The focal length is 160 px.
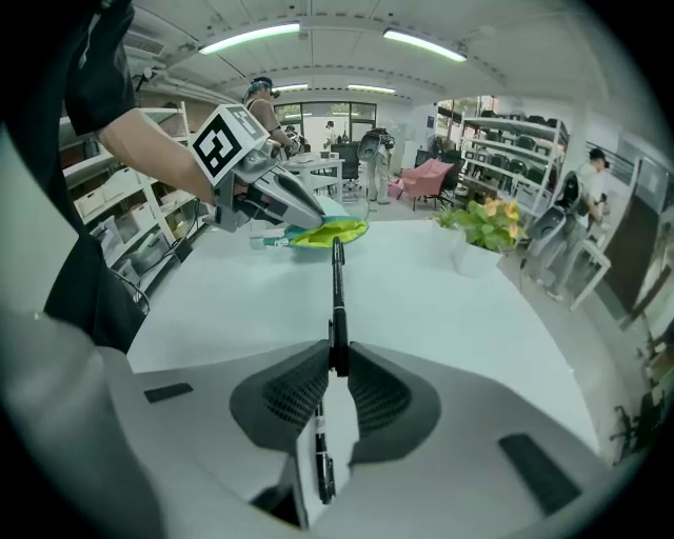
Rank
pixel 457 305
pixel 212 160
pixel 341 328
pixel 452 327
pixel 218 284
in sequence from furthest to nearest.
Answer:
pixel 218 284 > pixel 457 305 > pixel 452 327 > pixel 212 160 > pixel 341 328

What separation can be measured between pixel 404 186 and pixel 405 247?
2.702m

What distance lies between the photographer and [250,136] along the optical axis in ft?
0.470

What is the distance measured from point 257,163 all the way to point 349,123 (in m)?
6.091

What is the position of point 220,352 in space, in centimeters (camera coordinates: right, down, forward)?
(-14.8, 10.5, 16.0)

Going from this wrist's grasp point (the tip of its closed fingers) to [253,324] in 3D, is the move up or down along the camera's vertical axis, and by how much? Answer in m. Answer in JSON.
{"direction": "down", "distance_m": 0.023}

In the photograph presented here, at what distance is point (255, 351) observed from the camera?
167mm

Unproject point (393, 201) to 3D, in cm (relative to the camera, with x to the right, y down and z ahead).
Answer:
(102.3, -126.5, 280.6)

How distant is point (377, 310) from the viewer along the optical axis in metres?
0.213

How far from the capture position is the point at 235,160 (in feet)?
0.474

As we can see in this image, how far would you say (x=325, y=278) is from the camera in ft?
0.852

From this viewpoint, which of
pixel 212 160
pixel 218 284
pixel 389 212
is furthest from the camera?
pixel 389 212

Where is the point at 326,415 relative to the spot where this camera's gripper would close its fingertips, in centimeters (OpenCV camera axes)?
(-0.4, 8.6, 1.4)

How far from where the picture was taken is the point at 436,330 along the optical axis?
18.4cm

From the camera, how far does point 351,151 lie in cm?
222.0

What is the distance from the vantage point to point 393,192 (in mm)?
2777

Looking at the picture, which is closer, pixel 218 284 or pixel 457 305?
pixel 457 305

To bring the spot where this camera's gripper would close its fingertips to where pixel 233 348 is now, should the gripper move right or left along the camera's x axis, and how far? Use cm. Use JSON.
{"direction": "left", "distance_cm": 12.4}

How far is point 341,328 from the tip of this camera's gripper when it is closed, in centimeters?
1.4

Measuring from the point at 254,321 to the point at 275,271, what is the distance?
4.04 inches

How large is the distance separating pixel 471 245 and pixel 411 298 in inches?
5.28

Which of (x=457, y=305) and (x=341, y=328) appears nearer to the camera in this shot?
(x=341, y=328)

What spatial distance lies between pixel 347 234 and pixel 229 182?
17.6cm

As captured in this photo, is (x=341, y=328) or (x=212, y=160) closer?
(x=341, y=328)

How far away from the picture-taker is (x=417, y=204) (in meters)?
2.715

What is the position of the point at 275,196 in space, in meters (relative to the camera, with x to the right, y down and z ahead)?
(-0.081, -0.092, 0.186)

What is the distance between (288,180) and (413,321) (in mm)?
272
